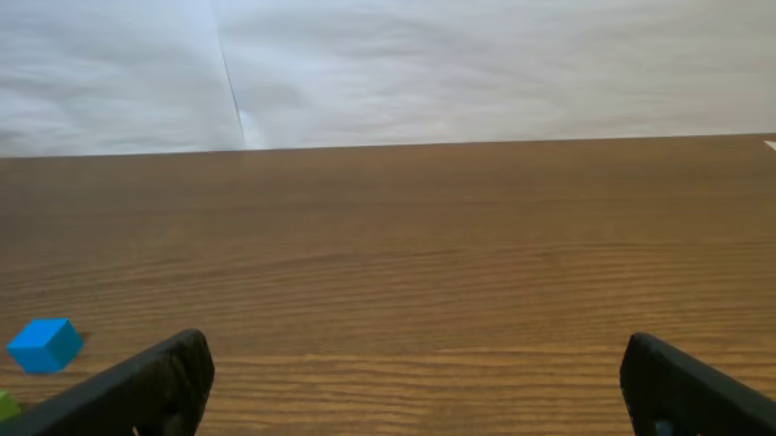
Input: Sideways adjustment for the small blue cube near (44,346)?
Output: 0.263 metres left, more or less.
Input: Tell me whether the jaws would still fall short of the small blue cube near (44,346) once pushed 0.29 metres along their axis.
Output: no
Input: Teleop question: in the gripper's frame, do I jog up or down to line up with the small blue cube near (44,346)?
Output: Shift down.
